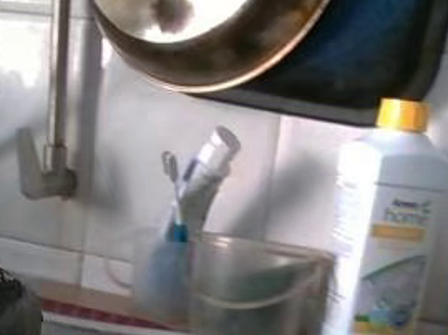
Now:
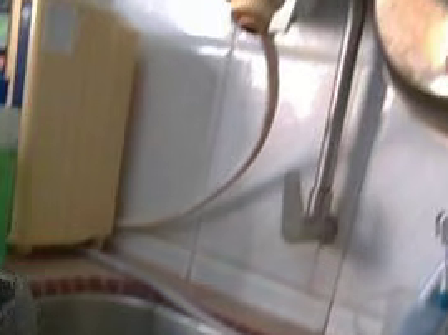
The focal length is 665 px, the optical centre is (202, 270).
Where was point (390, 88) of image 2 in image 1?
[106, 40]
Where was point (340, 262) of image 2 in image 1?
[84, 213]
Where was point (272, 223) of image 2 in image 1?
[11, 183]
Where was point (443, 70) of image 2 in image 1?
[151, 19]
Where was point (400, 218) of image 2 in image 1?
[133, 163]
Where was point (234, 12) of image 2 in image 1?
out of view
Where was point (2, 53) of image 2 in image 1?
out of view
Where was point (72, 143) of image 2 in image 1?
out of view
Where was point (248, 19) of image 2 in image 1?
out of view
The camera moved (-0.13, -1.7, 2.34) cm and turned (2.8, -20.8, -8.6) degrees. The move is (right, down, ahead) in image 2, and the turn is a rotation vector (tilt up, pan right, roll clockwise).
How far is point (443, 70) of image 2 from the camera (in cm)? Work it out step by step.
In image 1: (151, 19)
Lens distortion: small
Without the rotation = (151, 19) rotated by (-2.8, 20.8, 8.6) degrees = (434, 58)
Parallax in y = 58 - 70 = -12 px
Pixels from centre = 58 - 270 = -212 px
Depth = (focal length × move down - pixels from centre × move ahead) / parallax = (665 × (-1.7) - (-212) × 2.34) / (-12) = (-1130.5 - (-496.08)) / (-12) = -634.42 / (-12) = 52.9 cm
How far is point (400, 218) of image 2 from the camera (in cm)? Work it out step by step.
In image 1: (133, 163)
Lens distortion: small
Without the rotation = (133, 163) rotated by (-2.8, 20.8, 8.6) degrees = (393, 203)
Parallax in y = 203 - 218 = -15 px
Pixels from centre = 203 - 270 = -67 px
Depth = (focal length × move down - pixels from centre × move ahead) / parallax = (665 × (-1.7) - (-67) × 2.34) / (-15) = (-1130.5 - (-156.78)) / (-15) = -973.72 / (-15) = 64.9 cm
